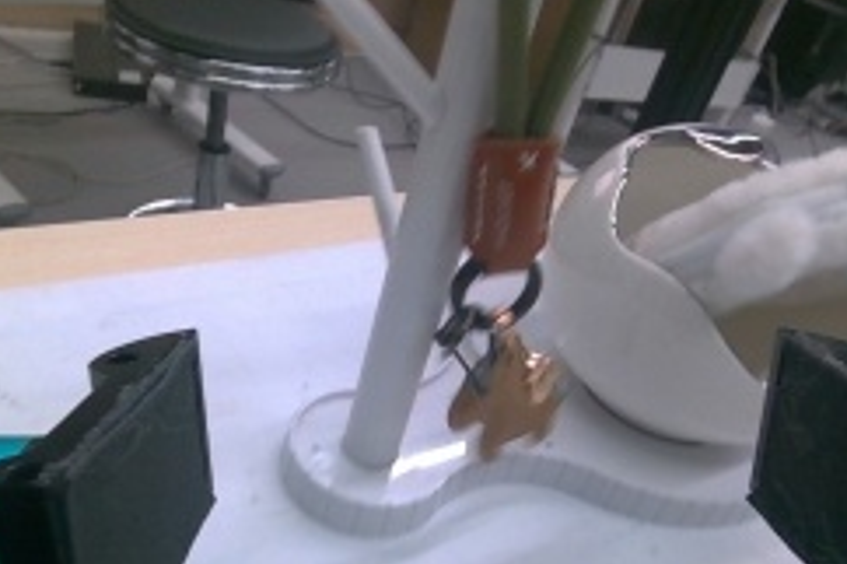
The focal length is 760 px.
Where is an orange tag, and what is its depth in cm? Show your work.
Location: (512, 176)
Endpoints: (500, 273), (517, 137)
Apparent size = sqrt((517 - 500)^2 + (273 - 137)^2) = 137 px
True size: about 3.5 cm
Distance from the camera = focal length * true size / apparent size = 760 * 3.5 / 137 = 19.4 cm
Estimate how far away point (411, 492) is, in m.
0.258
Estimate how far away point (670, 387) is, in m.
0.272
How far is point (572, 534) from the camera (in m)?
0.279
